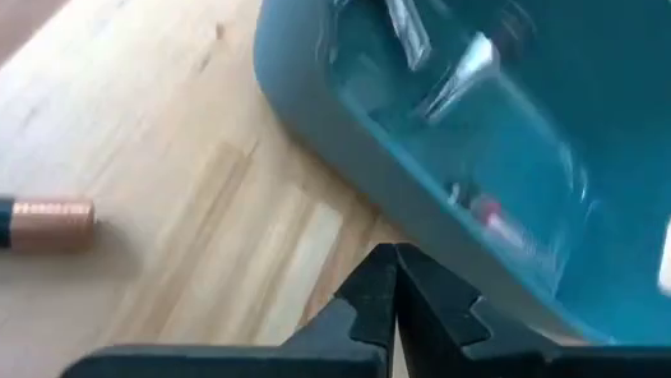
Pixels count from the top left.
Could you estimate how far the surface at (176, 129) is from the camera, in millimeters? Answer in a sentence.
I'd say 109 mm.
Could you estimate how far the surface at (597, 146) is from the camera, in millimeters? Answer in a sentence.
I'd say 163 mm.
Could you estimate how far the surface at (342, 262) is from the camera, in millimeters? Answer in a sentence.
I'd say 121 mm.
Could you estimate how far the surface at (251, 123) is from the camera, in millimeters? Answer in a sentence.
I'd say 118 mm.
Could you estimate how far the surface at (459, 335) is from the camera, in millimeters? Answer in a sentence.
I'd say 61 mm.
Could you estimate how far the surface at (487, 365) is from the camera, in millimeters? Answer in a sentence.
I'd say 50 mm.
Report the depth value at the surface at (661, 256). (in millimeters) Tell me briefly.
Looks like 130 mm.
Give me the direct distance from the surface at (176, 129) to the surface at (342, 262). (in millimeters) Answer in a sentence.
The distance is about 58 mm.
